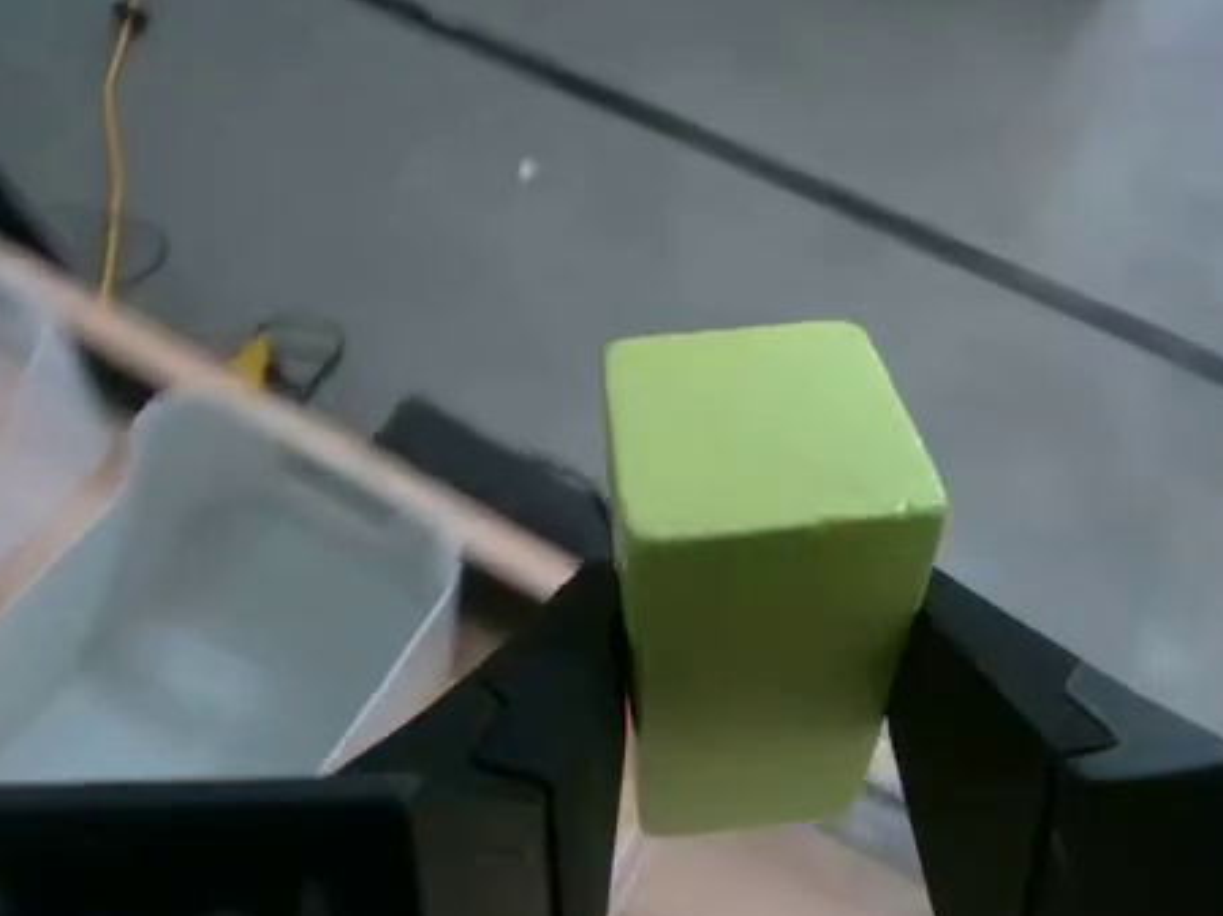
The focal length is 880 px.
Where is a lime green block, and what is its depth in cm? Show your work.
Pixel: (778, 496)
Opposite edges: (623, 588), (929, 562)
Apparent size = sqrt((929 - 623)^2 + (588 - 562)^2) = 307 px
Physical size ≈ 2.8 cm
Distance from the camera = focal length * physical size / apparent size = 880 * 2.8 / 307 = 8.0 cm
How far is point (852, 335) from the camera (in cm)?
9.4
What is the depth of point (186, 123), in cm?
177.6
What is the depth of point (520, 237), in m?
1.70
